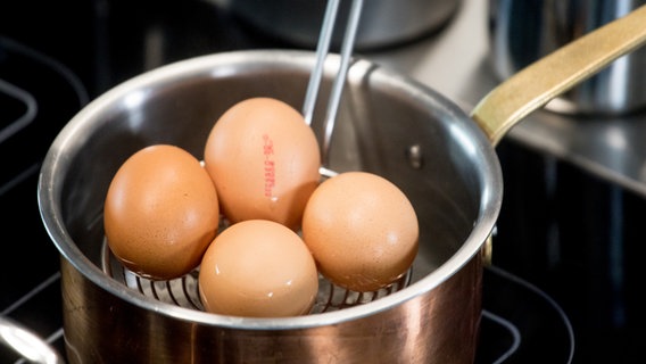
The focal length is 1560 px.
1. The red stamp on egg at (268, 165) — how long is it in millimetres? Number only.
24
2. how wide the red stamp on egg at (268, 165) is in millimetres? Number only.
4
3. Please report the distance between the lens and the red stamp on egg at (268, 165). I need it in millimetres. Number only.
605
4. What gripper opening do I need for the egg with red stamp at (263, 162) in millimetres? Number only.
44
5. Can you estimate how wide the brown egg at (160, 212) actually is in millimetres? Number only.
43
